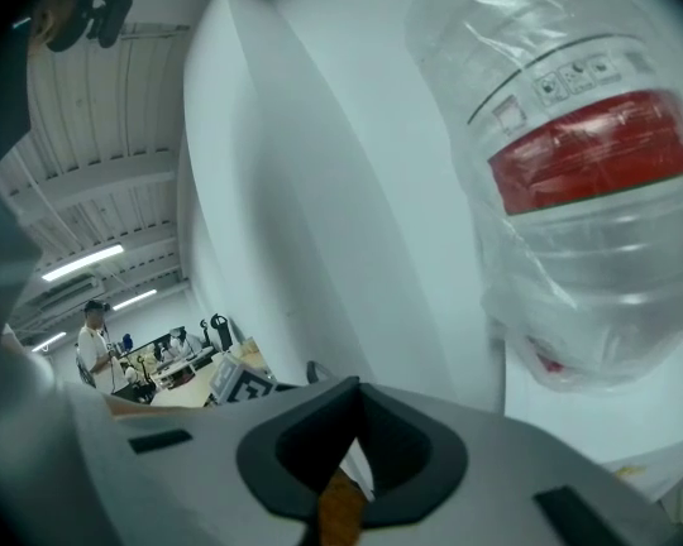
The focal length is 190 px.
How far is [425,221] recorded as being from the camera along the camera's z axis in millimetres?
382

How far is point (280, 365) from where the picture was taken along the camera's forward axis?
539mm

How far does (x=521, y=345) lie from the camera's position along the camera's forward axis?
202 mm

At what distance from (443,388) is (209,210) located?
0.87 m

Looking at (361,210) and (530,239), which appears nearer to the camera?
(530,239)

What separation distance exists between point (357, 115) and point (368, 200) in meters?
0.25

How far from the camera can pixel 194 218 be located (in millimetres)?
1945

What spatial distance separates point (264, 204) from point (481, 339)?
0.53 meters

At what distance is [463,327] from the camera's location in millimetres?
386

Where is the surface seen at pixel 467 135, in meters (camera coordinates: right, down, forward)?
(0.127, -0.145, 0.151)

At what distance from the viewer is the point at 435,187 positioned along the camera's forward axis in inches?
13.64

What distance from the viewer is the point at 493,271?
20.5 cm

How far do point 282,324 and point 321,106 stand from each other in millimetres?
496

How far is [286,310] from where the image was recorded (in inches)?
14.57

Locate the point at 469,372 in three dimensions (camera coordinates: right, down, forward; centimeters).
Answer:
(33.2, 26.0, 39.8)

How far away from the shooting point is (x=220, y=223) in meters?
0.50

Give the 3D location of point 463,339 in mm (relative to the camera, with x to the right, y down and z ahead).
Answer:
(294, 160, 392)

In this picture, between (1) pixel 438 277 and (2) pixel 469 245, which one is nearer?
(2) pixel 469 245

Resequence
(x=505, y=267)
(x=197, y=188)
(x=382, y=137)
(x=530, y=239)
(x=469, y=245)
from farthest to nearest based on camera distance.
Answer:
(x=197, y=188) → (x=382, y=137) → (x=469, y=245) → (x=505, y=267) → (x=530, y=239)

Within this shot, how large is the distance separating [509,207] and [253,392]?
381 mm

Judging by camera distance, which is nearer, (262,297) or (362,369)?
(362,369)

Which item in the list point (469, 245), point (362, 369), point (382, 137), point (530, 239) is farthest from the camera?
point (382, 137)

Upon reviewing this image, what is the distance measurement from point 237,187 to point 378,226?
1.014 feet
